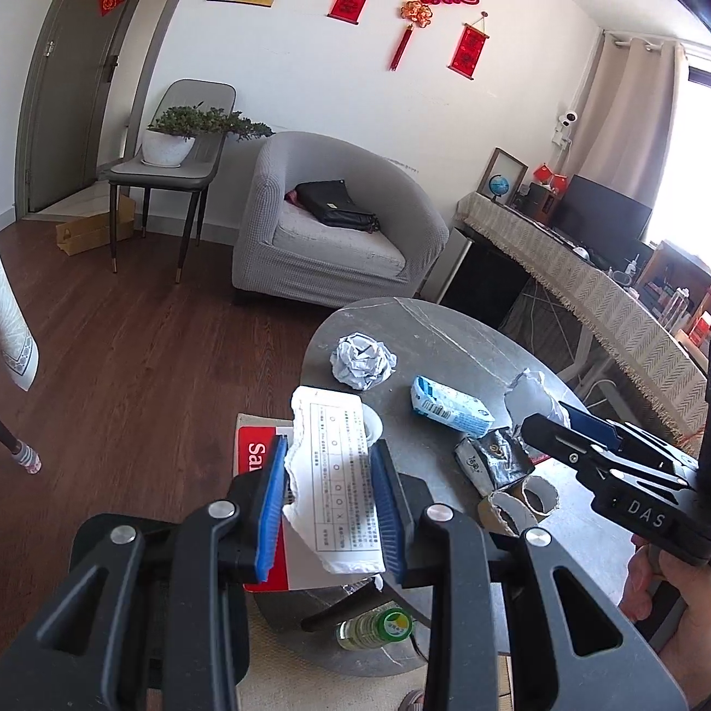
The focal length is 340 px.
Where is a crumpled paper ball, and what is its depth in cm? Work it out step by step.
Location: (363, 360)
Opposite edges: (335, 349), (389, 376)
Size in pixels = sqrt((389 - 335)**2 + (376 - 349)**2) = 60 px
Actual size ~ 5.3 cm
Depth = focal length * actual size / size in pixels = 340 * 5.3 / 60 = 30.0 cm
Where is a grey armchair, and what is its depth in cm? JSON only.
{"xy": [333, 244], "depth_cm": 106.8}
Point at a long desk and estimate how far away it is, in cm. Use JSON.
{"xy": [605, 295], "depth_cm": 79.1}
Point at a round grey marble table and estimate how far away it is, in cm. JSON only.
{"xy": [441, 327], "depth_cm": 44.8}
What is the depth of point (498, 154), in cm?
137.5
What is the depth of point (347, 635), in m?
0.37
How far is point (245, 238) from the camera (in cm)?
102.5
